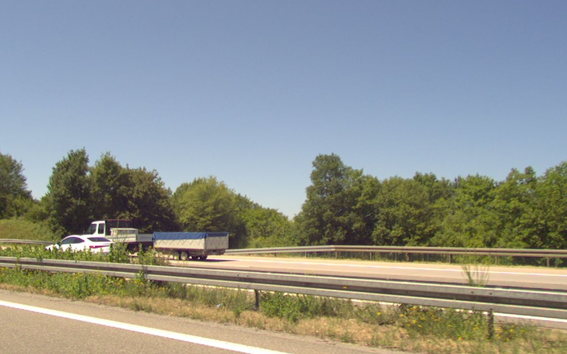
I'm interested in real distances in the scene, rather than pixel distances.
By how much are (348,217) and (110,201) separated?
2949 cm

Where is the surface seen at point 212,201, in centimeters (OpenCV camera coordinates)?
(-959, 311, 6788)

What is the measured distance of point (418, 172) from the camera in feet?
232

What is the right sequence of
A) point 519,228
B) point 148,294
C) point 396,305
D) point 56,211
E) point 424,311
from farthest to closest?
point 56,211
point 519,228
point 148,294
point 396,305
point 424,311

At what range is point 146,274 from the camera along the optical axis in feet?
34.7

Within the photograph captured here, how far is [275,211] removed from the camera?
241ft

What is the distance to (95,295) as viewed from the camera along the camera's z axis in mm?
10739

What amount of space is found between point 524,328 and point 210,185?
63.0m

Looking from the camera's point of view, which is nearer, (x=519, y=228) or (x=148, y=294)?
(x=148, y=294)

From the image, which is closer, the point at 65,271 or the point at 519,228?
the point at 65,271

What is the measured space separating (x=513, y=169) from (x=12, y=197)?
6492 cm

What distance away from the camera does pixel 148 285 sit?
1065cm

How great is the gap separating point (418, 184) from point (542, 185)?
12.6 metres

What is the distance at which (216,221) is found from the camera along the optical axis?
230ft

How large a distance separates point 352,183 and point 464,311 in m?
57.1

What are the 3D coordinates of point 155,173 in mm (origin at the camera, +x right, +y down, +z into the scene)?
(-17409, -567, 67739)

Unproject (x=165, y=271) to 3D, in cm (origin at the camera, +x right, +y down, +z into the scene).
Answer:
(-245, 192, 1030)

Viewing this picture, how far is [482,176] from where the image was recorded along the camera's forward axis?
66.9m

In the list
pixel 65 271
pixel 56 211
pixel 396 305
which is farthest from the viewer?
pixel 56 211

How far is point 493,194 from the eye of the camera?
65478 mm

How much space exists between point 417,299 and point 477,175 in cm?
6333

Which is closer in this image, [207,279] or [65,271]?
[207,279]

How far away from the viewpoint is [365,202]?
62.7 m
